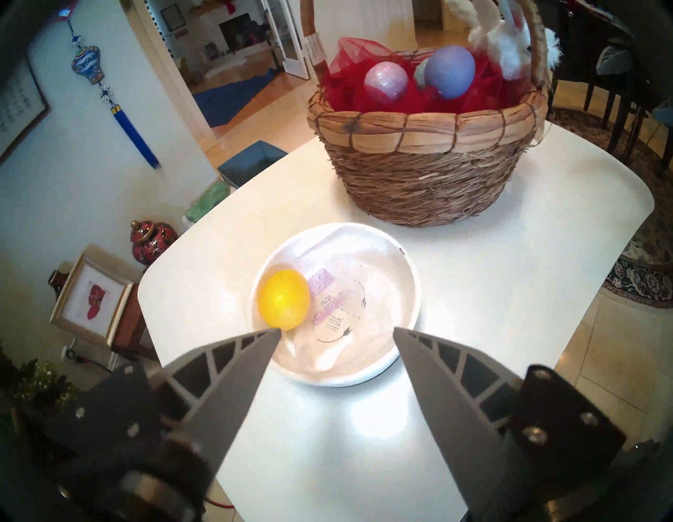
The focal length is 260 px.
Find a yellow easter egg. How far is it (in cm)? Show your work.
Position in the image: (284, 300)
Endpoints: (265, 321), (306, 280)
Apparent size = sqrt((306 - 265)^2 + (321 - 280)^2) = 58 px
Real size: about 4.8 cm
Distance from the camera = focal length * real size / apparent size = 260 * 4.8 / 58 = 21.5 cm
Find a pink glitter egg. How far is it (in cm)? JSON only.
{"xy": [386, 80], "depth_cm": 21.3}
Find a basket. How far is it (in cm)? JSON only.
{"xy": [426, 169], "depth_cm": 20.4}
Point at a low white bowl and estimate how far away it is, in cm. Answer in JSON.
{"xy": [361, 274], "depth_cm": 24.2}
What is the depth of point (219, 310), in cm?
27.7
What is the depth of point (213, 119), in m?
2.95
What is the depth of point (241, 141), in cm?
237.8
